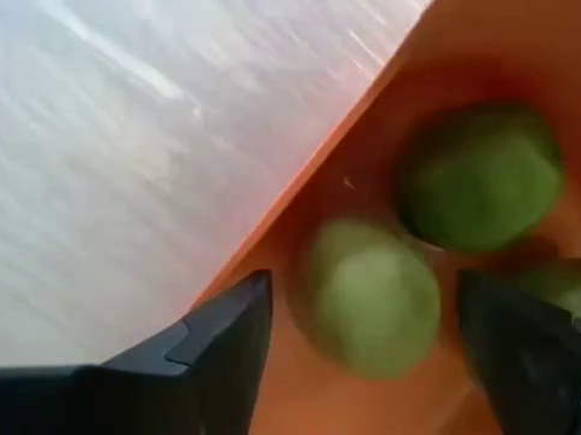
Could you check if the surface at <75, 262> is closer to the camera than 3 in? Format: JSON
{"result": false}
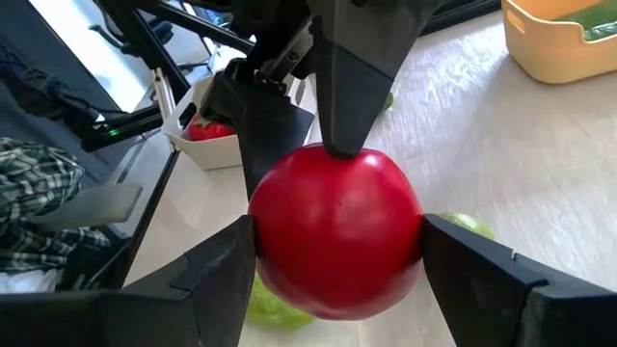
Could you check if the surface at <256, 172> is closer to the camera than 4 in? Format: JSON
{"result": false}
